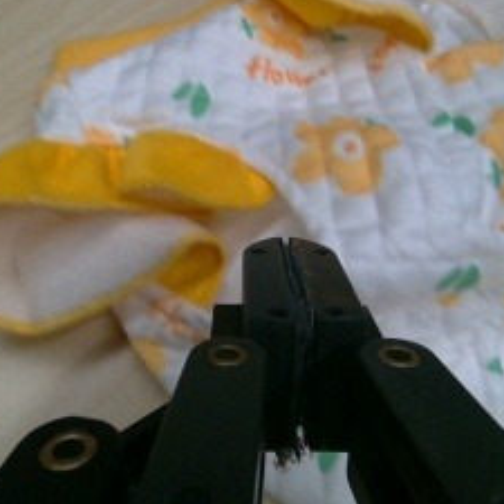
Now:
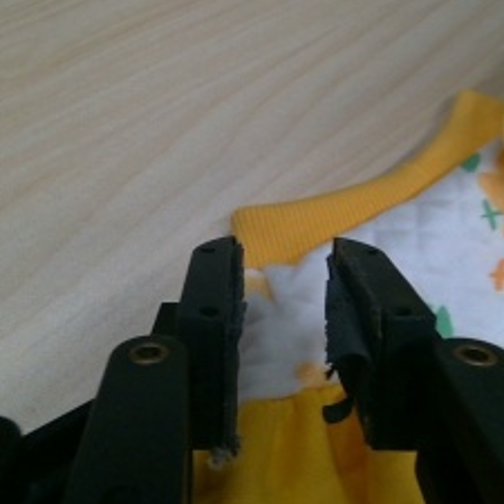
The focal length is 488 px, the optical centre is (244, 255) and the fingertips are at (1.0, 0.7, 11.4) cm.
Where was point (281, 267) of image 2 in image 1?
[77, 71]
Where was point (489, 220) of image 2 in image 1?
[246, 31]
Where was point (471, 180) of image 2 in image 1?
[235, 6]
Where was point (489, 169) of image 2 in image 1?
out of view
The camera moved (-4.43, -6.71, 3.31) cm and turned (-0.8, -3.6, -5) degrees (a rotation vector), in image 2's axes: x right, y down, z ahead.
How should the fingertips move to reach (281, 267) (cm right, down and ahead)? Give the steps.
Match in image 1: (77, 71)
Lens distortion: small
Without the rotation = (77, 71) rotated by (0.8, 3.6, 5) degrees = (126, 54)
Shift in y = 54 − 267 = -213 px
Pixels from centre = 54 − 255 = -201 px
Depth = (focal length × move down − pixels from centre × move ahead) ÷ shift = (488 × (-6.71) − (-201) × 3.31) ÷ (-213) = (-3274.48 − (-665.31)) ÷ (-213) = -2609.17 ÷ (-213) = 12.2 cm
Right of the camera = (x − centre x) × depth ÷ focal length = (281 − 244) × 12.2 ÷ 488 = 0.9 cm
Down from the camera = (y − centre y) × depth ÷ focal length = (267 − 255) × 12.2 ÷ 488 = 0.3 cm
Offset = (right, down, depth) − fingertips = (0.9, 0.3, 12.2) − (1.0, 0.7, 11.4) = (-0.1, -0.4, 0.8) cm
Is that point where the fingertips would close? maybe
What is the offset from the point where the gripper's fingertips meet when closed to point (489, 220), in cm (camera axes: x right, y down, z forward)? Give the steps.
Match in image 1: (246, 31)
Lens distortion: small
Without the rotation = (246, 31) rotated by (0.8, 3.6, 5) degrees = (297, 24)
Shift in y = 24 − 220 = -196 px
Pixels from centre = 24 − 255 = -231 px
Depth = (focal length × move down − pixels from centre × move ahead) ÷ shift = (488 × (-6.71) − (-231) × 3.31) ÷ (-196) = (-3274.48 − (-764.61)) ÷ (-196) = -2509.87 ÷ (-196) = 12.8 cm
Right of the camera = (x − centre x) × depth ÷ focal length = (489 − 244) × 12.8 ÷ 488 = 6.4 cm
Down from the camera = (y − centre y) × depth ÷ focal length = (220 − 255) × 12.8 ÷ 488 = -0.9 cm
Offset = (right, down, depth) − fingertips = (6.4, -0.9, 12.8) − (1.0, 0.7, 11.4) = (5.4, -1.6, 1.4) cm
Is that point where the fingertips would close? no
